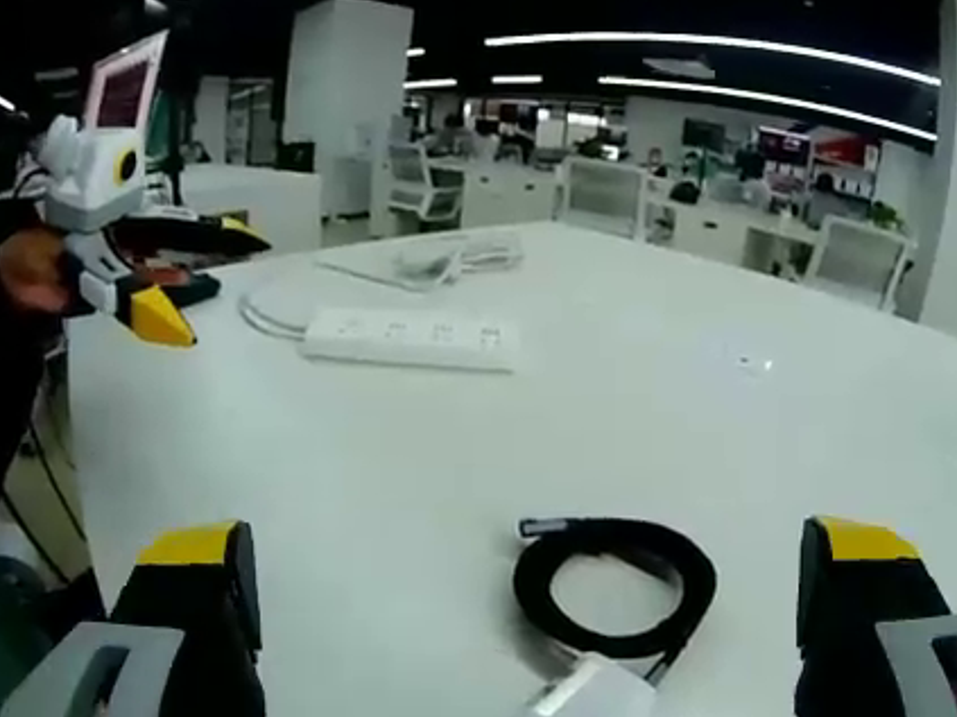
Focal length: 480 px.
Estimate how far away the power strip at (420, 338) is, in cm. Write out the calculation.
True span ≈ 21.6 cm
Edges: (304, 333), (519, 343)
Span in the image = √((519 − 304)² + (343 − 333)²) = 215 px
Distance from the camera = focal length × true span / span in the image = 480 × 21.6 / 215 = 48.2 cm
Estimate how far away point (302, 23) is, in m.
4.237
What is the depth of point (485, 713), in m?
0.146
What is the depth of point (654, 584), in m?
0.224
